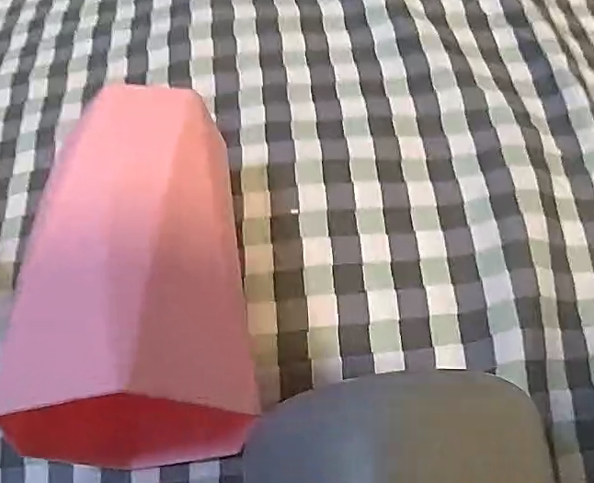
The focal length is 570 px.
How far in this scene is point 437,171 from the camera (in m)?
0.196

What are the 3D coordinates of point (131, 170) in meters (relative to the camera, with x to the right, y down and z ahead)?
(-0.041, -0.018, 0.136)

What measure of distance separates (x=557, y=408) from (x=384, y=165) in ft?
0.331

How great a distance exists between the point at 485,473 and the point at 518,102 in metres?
0.167

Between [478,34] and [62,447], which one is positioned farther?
[478,34]

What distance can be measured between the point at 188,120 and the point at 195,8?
0.118 m

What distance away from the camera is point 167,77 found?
22.4 cm

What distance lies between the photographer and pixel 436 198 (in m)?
0.191

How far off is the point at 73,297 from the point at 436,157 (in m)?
0.135

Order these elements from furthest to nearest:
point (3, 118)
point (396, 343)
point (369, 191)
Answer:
point (3, 118) → point (369, 191) → point (396, 343)

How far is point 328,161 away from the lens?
0.650ft

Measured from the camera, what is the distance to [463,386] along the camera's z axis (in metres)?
0.096

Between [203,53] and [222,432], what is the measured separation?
0.526ft

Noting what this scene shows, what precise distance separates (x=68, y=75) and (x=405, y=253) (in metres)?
0.166

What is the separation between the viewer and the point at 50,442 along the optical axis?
0.391 feet

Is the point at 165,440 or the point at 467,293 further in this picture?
the point at 467,293

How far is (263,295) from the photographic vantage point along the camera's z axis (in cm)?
17.6

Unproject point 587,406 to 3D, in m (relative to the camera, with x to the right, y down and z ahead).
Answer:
(0.090, 0.049, 0.154)

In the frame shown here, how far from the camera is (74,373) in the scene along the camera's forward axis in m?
0.105

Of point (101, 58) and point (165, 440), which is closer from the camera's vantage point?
point (165, 440)

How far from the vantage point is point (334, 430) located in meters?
0.094

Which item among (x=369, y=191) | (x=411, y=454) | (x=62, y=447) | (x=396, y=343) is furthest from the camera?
(x=369, y=191)

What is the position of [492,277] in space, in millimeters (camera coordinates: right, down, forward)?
(62, 11, 173)
